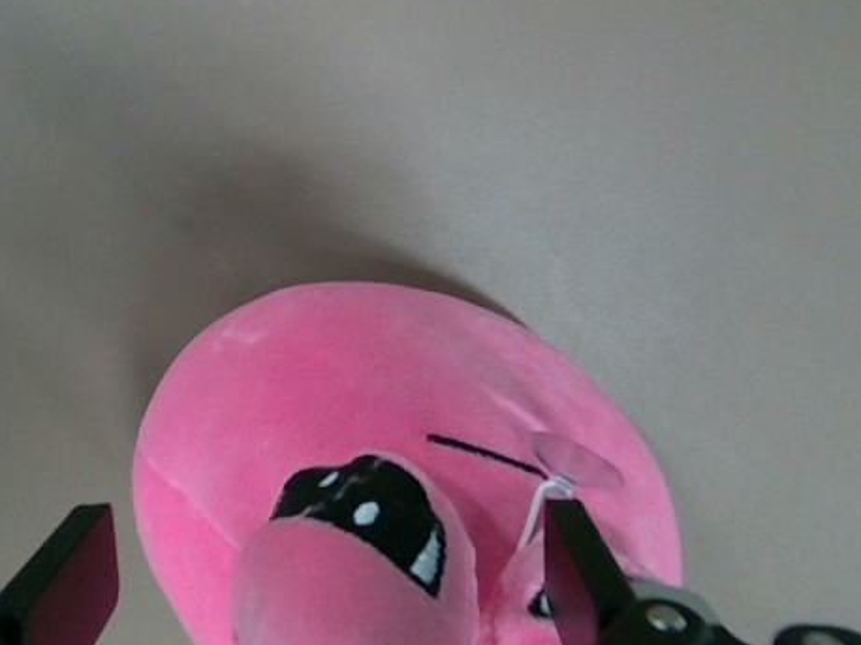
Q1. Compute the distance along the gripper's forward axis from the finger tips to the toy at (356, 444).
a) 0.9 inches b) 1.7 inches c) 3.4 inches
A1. b)

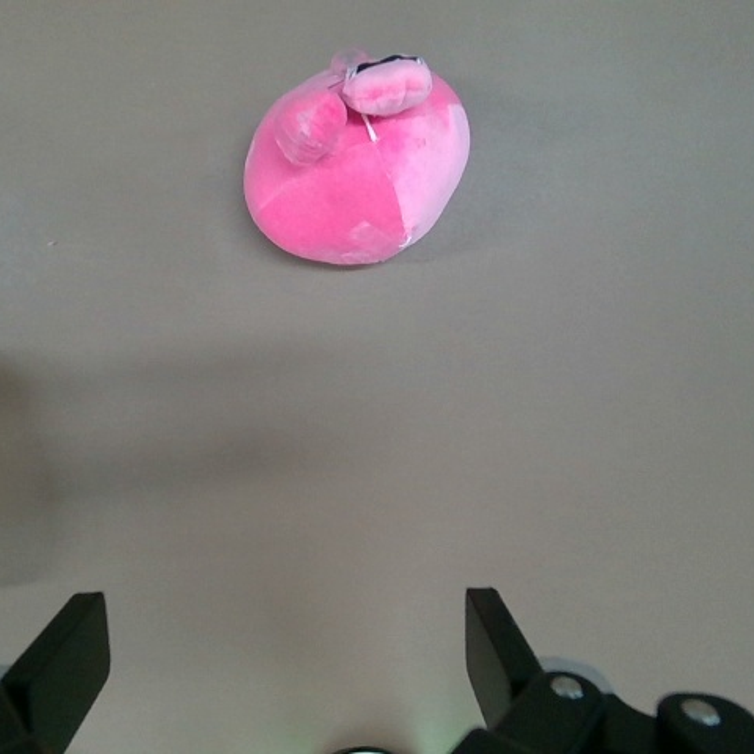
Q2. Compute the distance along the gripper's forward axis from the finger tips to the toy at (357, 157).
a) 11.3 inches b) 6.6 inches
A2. a)

